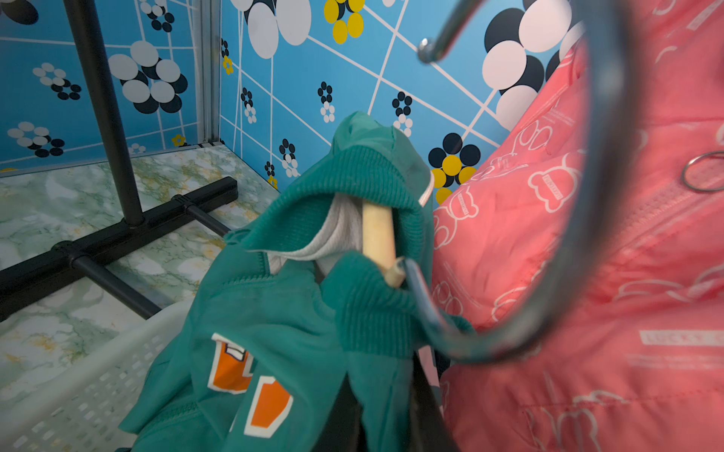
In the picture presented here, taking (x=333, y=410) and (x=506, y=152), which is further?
(x=506, y=152)

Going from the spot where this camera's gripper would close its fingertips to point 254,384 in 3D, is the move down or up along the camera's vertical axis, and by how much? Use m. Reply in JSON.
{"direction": "down", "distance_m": 0.029}

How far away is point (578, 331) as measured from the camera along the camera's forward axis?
14.4 cm

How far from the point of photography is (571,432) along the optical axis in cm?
14.0

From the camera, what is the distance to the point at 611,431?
0.407 feet

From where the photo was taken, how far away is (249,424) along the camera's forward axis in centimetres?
12.4

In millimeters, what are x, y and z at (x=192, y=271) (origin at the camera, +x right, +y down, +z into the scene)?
(-307, 77, 419)

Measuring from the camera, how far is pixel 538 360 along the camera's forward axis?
0.523ft

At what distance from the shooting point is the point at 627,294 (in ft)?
0.481

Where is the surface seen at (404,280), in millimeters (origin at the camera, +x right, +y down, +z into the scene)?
(10, 19, 85)

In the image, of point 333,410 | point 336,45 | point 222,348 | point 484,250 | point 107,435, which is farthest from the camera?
point 336,45

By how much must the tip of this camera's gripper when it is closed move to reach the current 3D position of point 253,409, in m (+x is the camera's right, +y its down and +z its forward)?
(-0.062, 0.037, 0.031)

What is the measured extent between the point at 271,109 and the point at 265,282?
23.33 inches

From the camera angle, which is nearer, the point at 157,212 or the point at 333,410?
the point at 333,410

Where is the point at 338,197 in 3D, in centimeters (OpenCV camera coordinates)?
(-1.5, -0.9, 10.2)

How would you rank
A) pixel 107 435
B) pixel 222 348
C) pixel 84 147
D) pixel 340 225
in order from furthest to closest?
pixel 84 147 > pixel 107 435 > pixel 222 348 > pixel 340 225

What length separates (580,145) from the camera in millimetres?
179

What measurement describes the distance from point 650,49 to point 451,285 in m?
0.220

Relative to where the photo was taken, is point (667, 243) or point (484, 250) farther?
point (484, 250)

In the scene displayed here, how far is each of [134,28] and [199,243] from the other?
0.434 meters

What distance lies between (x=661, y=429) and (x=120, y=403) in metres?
0.416

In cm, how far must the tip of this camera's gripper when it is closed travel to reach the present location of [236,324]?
8.9

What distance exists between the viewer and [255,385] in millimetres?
131

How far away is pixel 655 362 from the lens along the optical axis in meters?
0.112

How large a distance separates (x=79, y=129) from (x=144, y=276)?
0.374 metres

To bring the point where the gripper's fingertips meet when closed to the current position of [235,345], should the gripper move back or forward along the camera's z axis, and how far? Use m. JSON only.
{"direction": "forward", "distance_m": 0.055}

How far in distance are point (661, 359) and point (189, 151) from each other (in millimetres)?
816
